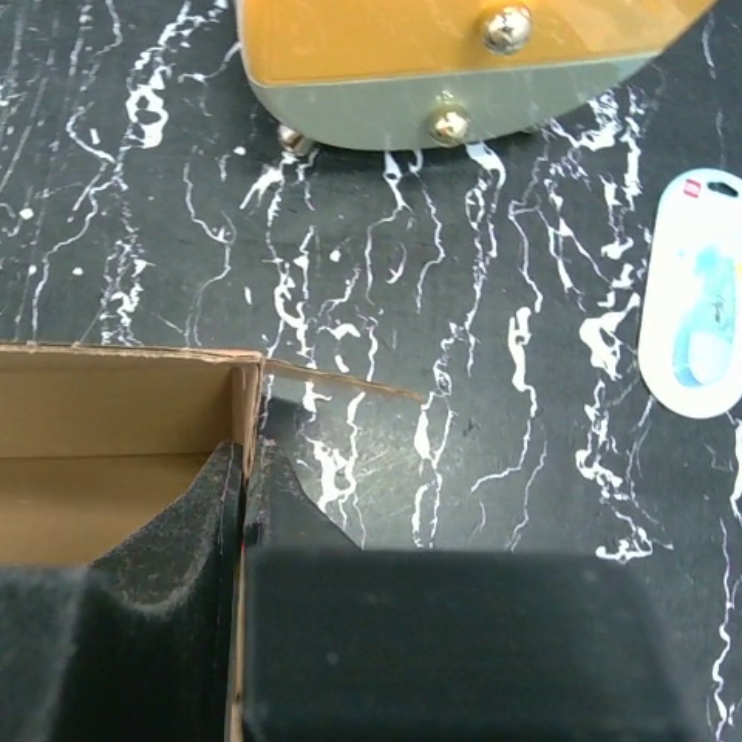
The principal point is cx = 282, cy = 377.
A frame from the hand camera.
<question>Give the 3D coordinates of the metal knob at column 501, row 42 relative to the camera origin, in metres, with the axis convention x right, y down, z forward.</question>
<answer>0.097, -0.149, 0.295</answer>
